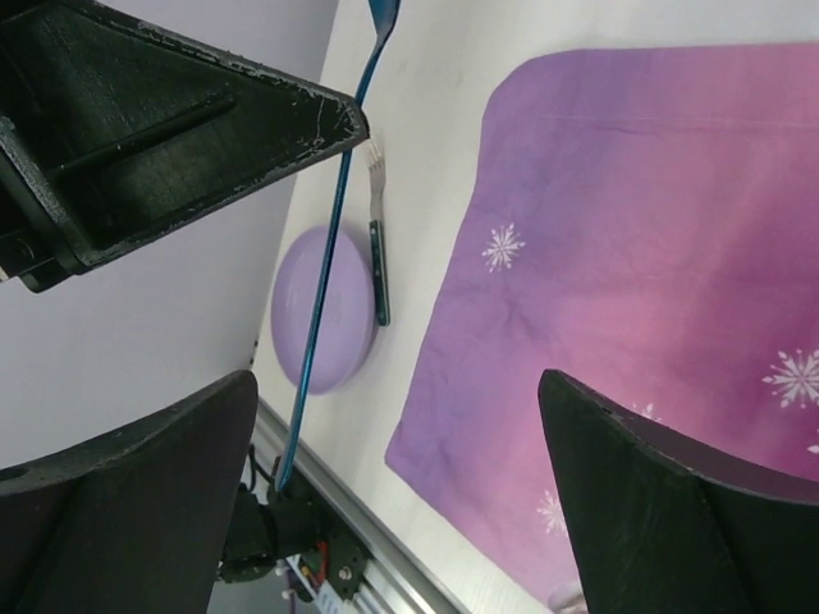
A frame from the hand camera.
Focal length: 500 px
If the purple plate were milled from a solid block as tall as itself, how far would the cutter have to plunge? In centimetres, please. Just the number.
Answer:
1.1
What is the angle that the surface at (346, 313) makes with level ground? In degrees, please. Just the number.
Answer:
4
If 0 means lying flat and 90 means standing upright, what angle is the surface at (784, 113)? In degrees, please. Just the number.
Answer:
1
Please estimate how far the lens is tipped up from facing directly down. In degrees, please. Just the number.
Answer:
46
